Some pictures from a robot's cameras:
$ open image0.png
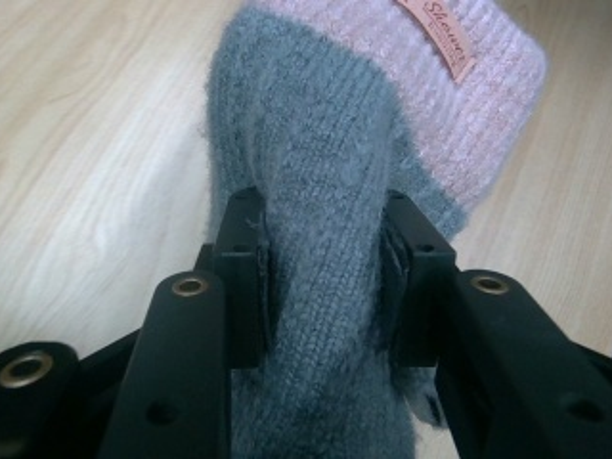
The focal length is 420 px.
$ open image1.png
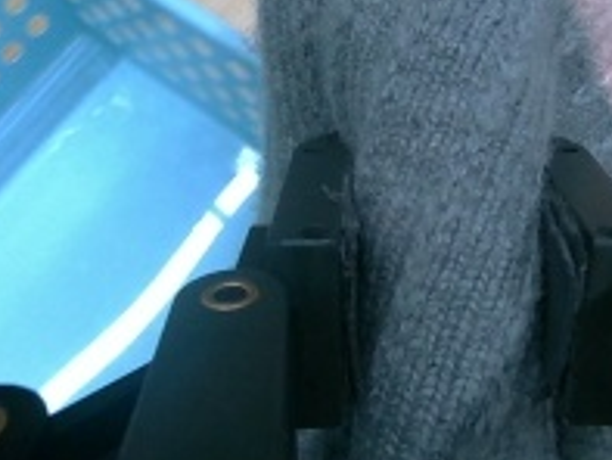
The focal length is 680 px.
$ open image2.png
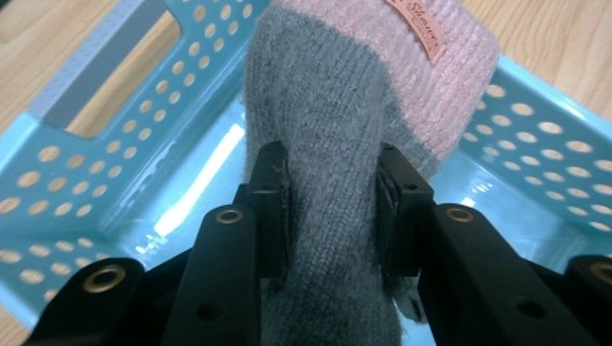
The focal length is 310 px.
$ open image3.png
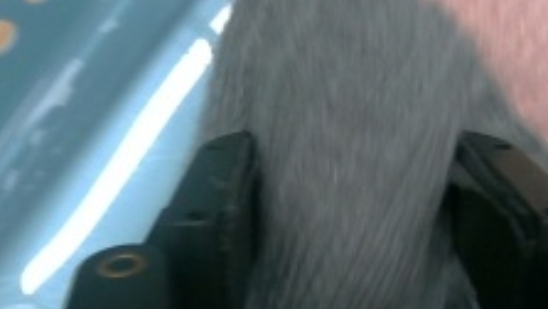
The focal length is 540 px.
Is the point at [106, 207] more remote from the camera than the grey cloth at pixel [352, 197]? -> Yes.
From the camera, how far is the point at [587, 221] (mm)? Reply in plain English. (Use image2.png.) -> Relative to the camera, the point at [587, 221] sits at a depth of 183 mm.
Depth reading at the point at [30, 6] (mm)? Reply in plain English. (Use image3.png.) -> From where the picture was taken, the point at [30, 6] is about 129 mm away.
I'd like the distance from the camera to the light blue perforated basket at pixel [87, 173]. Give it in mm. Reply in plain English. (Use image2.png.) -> The z-distance from the camera to the light blue perforated basket at pixel [87, 173] is 179 mm.
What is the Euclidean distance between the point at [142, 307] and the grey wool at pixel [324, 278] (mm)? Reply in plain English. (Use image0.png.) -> The point at [142, 307] and the grey wool at pixel [324, 278] are 161 mm apart.
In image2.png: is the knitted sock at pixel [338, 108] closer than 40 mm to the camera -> No.
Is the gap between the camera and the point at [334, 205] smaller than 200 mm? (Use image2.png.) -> Yes.
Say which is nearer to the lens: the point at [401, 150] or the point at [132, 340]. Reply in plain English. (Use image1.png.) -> Between the point at [401, 150] and the point at [132, 340], the one closer to the camera is the point at [401, 150].
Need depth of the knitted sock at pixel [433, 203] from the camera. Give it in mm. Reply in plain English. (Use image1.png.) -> The camera depth at the knitted sock at pixel [433, 203] is 85 mm.
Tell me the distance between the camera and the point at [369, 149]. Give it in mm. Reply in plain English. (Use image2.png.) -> The estimated depth of the point at [369, 149] from the camera is 91 mm.
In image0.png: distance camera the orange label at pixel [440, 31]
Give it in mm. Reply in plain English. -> In camera coordinates, the orange label at pixel [440, 31] has a depth of 97 mm.
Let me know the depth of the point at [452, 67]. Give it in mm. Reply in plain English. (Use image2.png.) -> In camera coordinates, the point at [452, 67] has a depth of 101 mm.
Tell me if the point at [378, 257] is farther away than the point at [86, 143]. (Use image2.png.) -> No.
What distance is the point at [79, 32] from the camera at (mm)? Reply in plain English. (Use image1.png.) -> The point at [79, 32] is at a depth of 301 mm.
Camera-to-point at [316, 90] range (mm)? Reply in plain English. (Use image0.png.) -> The z-distance from the camera to the point at [316, 90] is 88 mm.
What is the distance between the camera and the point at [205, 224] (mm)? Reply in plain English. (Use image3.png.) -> The point at [205, 224] is at a depth of 77 mm.
